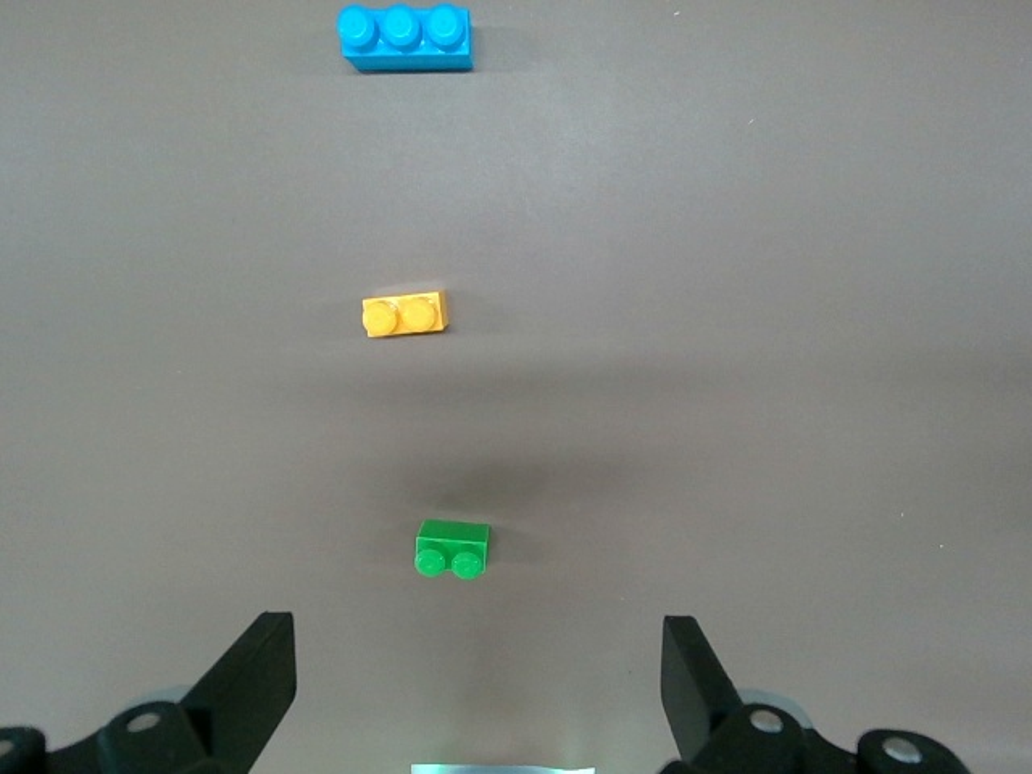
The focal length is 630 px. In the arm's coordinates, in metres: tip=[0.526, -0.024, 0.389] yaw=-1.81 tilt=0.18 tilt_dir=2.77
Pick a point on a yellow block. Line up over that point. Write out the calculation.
Yellow block: at (421, 313)
Where the gripper would land: (519, 343)
Gap right in the image ≈ -0.078 m
Gap up in the image ≈ 0.032 m
Image right, in the arm's axes = (cos(yaw), sin(yaw)) = (cos(-1.81), sin(-1.81)) = (-0.237, -0.972)
Image up, in the arm's axes = (-sin(yaw), cos(yaw)) = (0.972, -0.237)
Move = gap right * image right + gap up * image up = -0.078 * (-0.237, -0.972) + 0.032 * (0.972, -0.237) = (0.050, 0.068) m
New position = tip + move = (0.526, -0.024) + (0.050, 0.068) = (0.576, 0.044) m
Distance to move = sqrt(0.050^2 + 0.068^2) = 0.084 m
Already lined up (within 0.02 m)? 0.084 >= 0.02, so no
